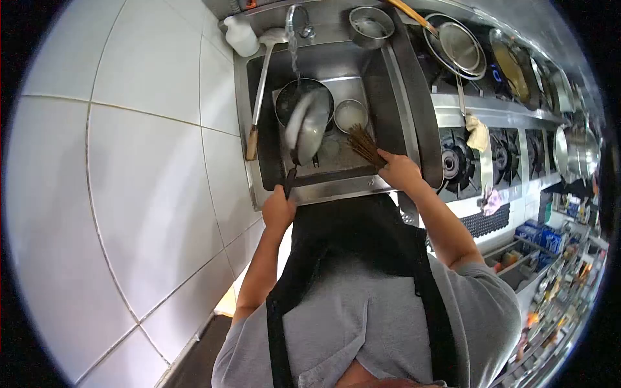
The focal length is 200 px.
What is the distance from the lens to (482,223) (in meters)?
1.450

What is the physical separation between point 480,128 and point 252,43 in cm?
96.4

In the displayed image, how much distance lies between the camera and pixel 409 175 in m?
0.461

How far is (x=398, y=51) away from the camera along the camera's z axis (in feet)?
1.776

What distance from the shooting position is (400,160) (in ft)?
1.622

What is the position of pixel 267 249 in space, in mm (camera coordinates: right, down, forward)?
(-111, 147, 481)

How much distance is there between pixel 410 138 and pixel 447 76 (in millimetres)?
303

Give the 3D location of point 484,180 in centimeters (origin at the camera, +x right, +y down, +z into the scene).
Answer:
(78.5, -4.9, 63.8)

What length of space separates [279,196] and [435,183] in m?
0.475

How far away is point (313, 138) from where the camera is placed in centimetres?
73.8

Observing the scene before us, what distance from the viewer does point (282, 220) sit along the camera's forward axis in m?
0.527

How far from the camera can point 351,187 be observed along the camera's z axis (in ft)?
2.092

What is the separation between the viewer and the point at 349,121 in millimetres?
986

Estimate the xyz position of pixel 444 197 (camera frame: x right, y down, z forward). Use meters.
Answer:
(0.537, 0.024, 0.671)

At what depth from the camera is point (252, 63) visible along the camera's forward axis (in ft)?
1.967
